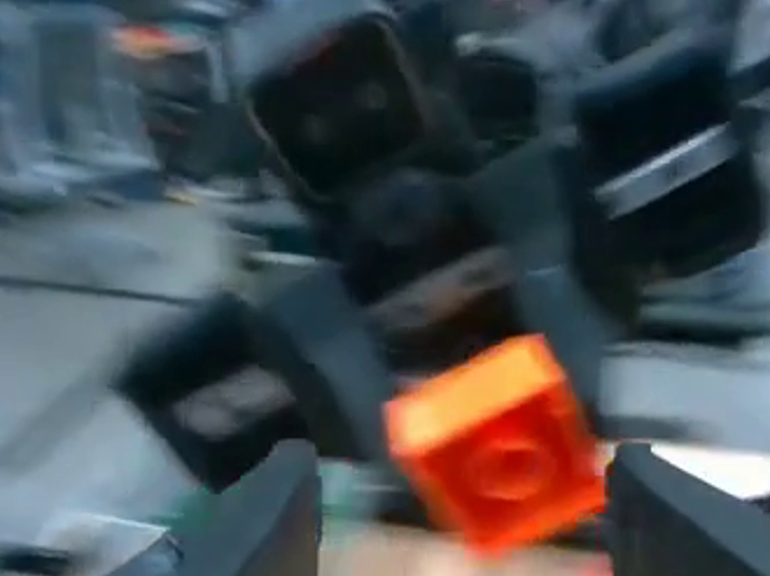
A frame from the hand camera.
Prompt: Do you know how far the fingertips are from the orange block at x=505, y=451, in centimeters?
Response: 2.8 centimeters, roughly.

